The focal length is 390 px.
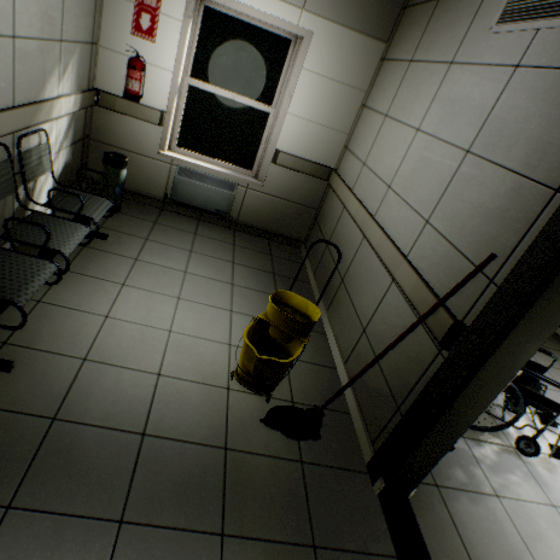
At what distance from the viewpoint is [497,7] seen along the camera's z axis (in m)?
2.65

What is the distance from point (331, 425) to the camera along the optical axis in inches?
110

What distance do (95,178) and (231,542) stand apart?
4.47 m

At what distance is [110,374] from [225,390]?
79cm

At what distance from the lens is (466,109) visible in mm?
2675

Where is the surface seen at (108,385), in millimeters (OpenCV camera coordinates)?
(-1111, 681, 2400)

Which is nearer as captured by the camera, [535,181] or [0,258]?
[535,181]

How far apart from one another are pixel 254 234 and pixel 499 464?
3732 mm

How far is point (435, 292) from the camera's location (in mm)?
2397

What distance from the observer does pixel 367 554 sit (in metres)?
2.07

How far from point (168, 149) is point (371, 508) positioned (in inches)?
173

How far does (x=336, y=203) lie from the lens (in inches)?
184

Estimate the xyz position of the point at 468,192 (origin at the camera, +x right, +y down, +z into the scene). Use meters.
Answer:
(1.13, -0.52, 2.41)

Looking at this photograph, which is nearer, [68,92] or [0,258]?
[0,258]

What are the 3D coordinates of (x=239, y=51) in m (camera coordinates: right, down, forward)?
(-0.48, -2.60, 4.48)

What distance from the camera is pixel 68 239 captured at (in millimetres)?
2826

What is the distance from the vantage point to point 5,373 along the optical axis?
2.21 meters

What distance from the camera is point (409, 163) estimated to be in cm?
322

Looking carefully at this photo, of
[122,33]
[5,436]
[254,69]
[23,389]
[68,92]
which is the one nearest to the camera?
[5,436]

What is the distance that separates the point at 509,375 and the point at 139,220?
4034 mm

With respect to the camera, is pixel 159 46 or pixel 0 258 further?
pixel 159 46

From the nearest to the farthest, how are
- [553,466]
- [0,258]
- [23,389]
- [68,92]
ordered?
[23,389] < [0,258] < [553,466] < [68,92]

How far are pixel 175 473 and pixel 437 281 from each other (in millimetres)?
1917
